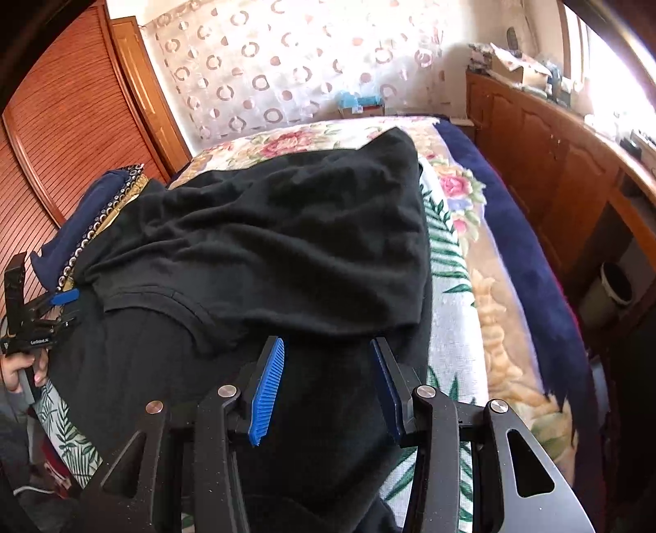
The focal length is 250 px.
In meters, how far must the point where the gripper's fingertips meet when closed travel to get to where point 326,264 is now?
0.047

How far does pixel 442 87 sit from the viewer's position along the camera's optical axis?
1.260 meters

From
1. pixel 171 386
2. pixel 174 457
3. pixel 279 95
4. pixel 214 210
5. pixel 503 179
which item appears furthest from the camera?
pixel 279 95

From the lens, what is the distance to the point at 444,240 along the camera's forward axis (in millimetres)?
164

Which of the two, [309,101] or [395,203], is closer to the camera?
[395,203]

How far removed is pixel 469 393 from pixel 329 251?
0.378 feet

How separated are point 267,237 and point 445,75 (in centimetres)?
188.9

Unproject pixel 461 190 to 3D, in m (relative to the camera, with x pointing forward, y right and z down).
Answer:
(0.578, 0.357, -0.228)

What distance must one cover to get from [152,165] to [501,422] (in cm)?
143.1

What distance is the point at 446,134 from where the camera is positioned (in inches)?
33.23

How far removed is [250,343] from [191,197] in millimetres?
195

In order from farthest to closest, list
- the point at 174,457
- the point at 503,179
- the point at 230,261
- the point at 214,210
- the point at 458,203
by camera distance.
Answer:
1. the point at 503,179
2. the point at 458,203
3. the point at 214,210
4. the point at 230,261
5. the point at 174,457

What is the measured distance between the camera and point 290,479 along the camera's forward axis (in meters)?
0.089

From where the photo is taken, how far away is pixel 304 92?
1.436 meters

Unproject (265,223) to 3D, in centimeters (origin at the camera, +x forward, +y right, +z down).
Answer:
(19.7, -5.0, -4.2)

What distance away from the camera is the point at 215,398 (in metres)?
0.066

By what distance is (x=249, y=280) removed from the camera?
0.168 meters

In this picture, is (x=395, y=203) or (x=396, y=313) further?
(x=395, y=203)

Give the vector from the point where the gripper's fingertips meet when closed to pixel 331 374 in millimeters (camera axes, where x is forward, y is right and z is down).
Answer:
(-8, 1, 13)

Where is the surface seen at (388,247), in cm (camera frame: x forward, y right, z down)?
(14.0, 3.5, -1.6)

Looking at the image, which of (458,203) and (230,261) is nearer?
(230,261)

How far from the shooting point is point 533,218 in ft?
2.989

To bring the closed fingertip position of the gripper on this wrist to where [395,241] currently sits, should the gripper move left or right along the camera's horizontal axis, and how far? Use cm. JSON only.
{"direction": "right", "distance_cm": 3.8}

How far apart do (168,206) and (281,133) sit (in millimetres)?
1069

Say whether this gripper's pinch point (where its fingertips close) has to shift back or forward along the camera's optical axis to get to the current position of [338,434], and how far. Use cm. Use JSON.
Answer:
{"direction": "back", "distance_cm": 2.8}

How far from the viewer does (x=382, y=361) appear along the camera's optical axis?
91mm

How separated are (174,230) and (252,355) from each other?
177 mm
